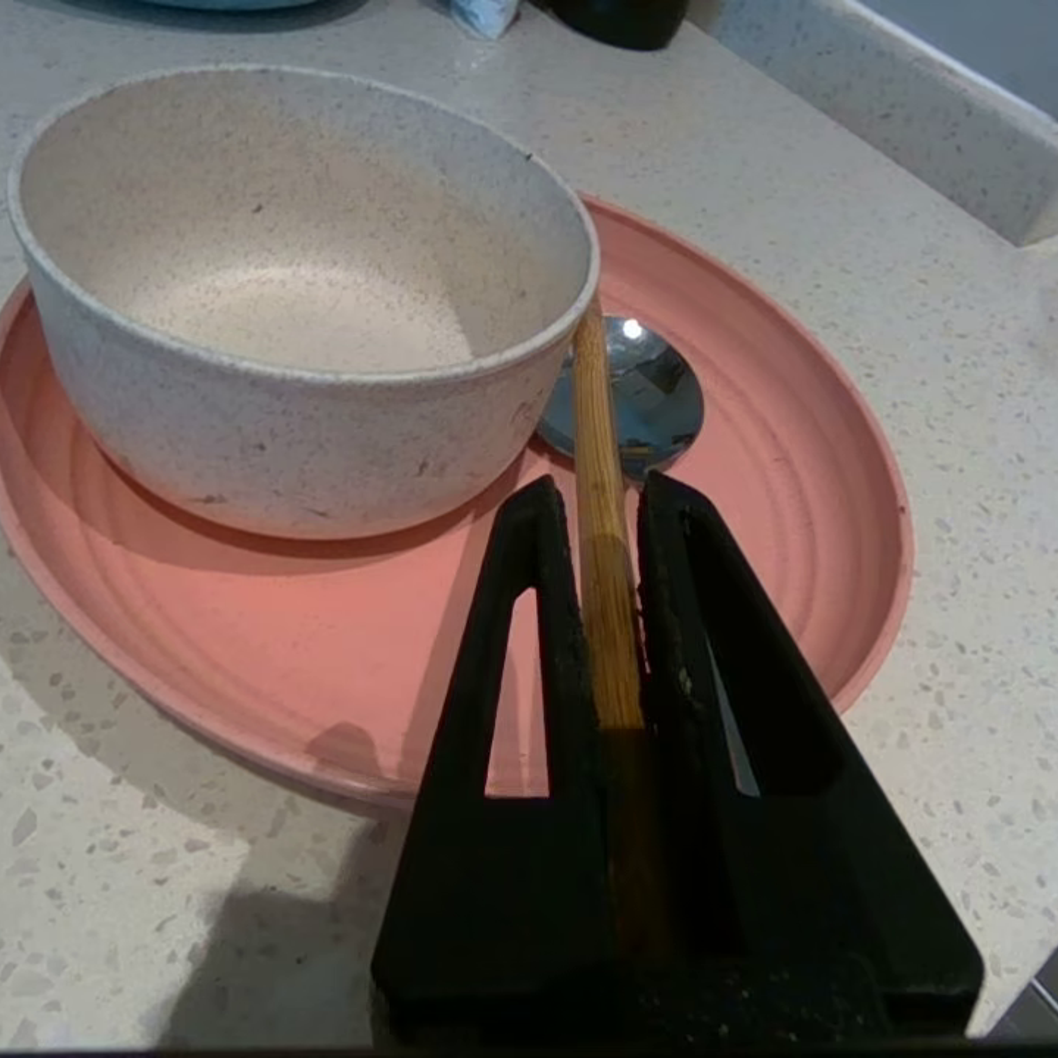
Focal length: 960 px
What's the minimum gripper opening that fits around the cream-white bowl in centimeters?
10.8 centimetres
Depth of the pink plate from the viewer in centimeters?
18.7 centimetres
